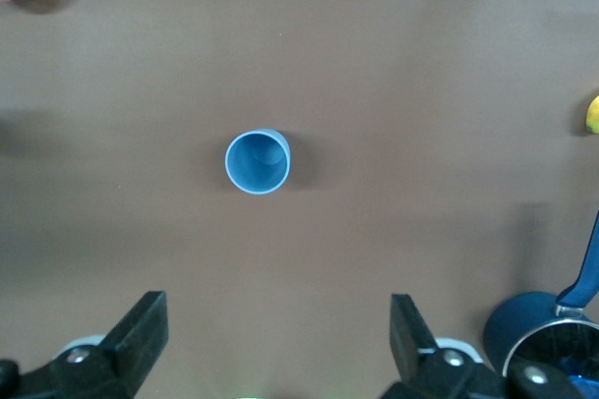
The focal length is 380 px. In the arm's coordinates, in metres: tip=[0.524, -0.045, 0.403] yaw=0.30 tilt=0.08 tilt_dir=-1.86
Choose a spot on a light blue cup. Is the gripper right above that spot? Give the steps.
Light blue cup: at (258, 160)
Spot straight below the gripper: (310, 154)
Offset right in the picture ≈ -0.077 m
Offset up in the picture ≈ -0.009 m
Picture right, in the arm's axes = (cos(yaw), sin(yaw)) = (cos(0.30), sin(0.30)) = (0.955, 0.296)
Picture up, in the arm's axes = (-sin(yaw), cos(yaw)) = (-0.296, 0.955)
Move = offset right × picture right + offset up × picture up = -0.077 × (0.955, 0.296) + (-0.009) × (-0.296, 0.955) = (-0.071, -0.031) m
Target = tip + move = (0.524, -0.045) + (-0.071, -0.031) = (0.453, -0.076) m
Distance to move = √((-0.071)² + (-0.031)²) = 0.077 m
Lined up (within 0.02 m)? 0.077 ≥ 0.02, so no
